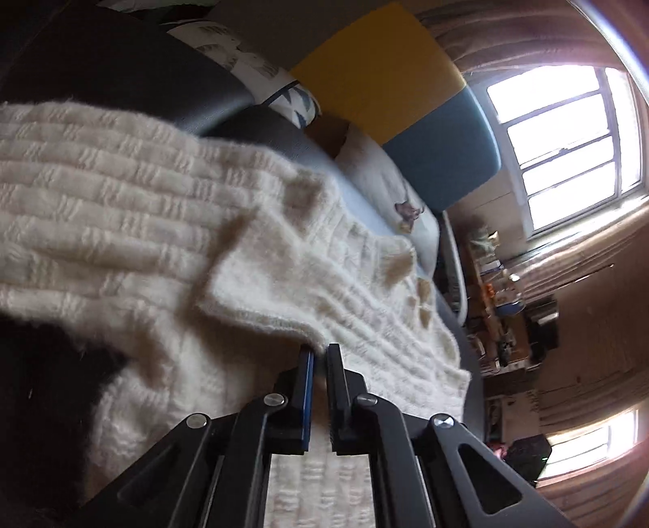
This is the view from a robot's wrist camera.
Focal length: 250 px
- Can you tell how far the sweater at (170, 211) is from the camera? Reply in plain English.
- 10 cm from the camera.
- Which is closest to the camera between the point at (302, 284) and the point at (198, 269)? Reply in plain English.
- The point at (198, 269), it seems.
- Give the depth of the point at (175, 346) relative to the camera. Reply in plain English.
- Approximately 8 cm.
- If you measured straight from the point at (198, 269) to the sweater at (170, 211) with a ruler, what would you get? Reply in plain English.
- It comes to 3 cm.
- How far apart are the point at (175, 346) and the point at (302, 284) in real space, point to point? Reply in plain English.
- It's about 7 cm.
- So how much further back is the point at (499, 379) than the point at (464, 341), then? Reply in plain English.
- The point at (499, 379) is farther by 160 cm.
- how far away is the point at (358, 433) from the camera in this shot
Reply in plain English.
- Somewhere near 6 cm.
